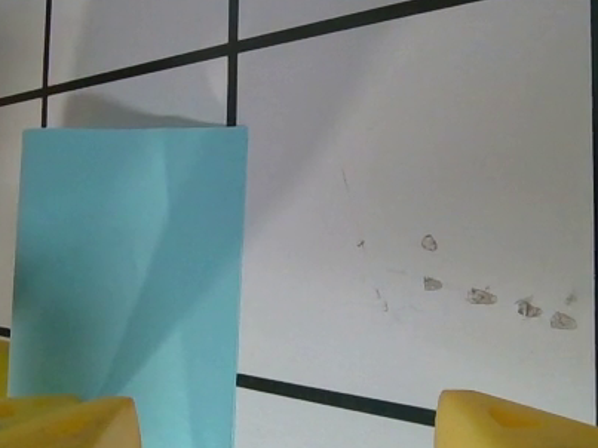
1. Camera view: the paper @ (131, 278) left or right of the gripper?
(1) left
(2) right
1
